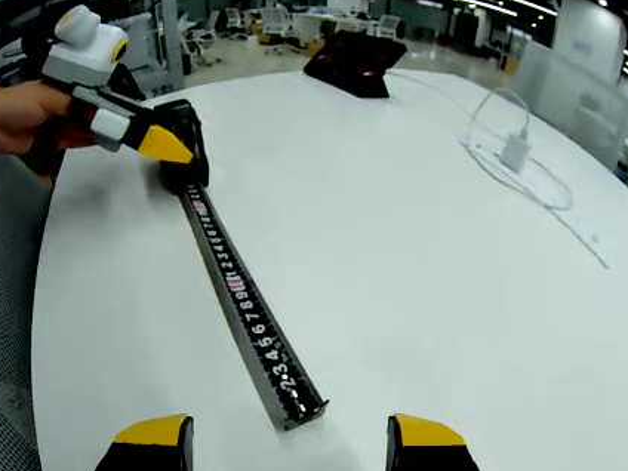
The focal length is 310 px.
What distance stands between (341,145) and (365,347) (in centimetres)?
25.5

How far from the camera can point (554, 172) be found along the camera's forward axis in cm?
41.6

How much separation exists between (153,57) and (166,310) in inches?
53.90

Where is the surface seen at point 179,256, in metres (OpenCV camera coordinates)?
(-0.106, 0.016, 0.233)

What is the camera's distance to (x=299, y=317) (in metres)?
0.204

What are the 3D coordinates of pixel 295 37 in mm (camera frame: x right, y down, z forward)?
(-206, -2783, 3771)

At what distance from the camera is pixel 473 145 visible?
421 mm

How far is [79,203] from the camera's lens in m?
0.275

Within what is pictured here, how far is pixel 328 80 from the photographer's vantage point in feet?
2.009

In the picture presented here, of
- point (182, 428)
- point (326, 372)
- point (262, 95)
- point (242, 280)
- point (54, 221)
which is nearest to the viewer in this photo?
point (182, 428)

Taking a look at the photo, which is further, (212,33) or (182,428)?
(212,33)

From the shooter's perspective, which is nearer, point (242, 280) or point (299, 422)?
point (299, 422)

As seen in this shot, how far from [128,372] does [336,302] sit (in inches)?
5.90

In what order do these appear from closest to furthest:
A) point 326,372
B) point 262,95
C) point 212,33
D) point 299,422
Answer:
point 299,422
point 326,372
point 262,95
point 212,33

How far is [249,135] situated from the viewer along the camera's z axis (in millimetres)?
379

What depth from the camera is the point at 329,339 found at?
19.4 cm

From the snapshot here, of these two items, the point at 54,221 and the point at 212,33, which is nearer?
the point at 54,221

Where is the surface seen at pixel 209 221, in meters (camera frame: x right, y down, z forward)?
(-0.087, -0.013, 0.252)

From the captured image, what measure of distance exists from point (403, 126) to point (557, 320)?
0.334 meters

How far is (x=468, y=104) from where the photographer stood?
579 mm

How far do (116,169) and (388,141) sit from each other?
1.133 ft

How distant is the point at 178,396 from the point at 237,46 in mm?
4977

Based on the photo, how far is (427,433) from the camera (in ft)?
0.265
